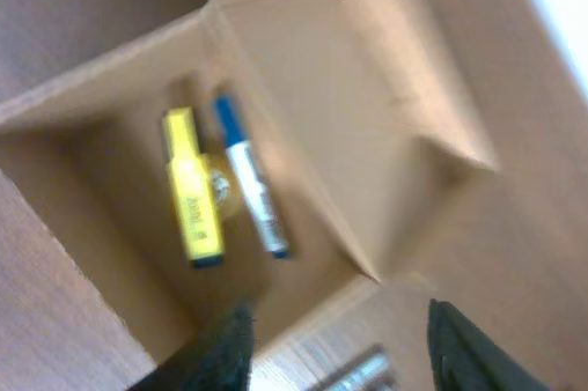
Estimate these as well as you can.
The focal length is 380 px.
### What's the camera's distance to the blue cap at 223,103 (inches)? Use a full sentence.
From the lens, the blue cap at 223,103 is about 12.3 inches away.

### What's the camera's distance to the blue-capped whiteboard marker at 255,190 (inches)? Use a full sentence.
From the lens, the blue-capped whiteboard marker at 255,190 is about 12.7 inches away.

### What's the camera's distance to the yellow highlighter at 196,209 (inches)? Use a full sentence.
From the lens, the yellow highlighter at 196,209 is about 11.0 inches away.

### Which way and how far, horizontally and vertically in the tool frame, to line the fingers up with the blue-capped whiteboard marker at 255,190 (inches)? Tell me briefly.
Move 3.0 inches left and 2.8 inches down.

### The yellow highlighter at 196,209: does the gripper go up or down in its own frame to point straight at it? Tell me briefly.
Shift down.

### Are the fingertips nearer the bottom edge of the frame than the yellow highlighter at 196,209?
Yes.

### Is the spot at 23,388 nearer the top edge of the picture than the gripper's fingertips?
No.

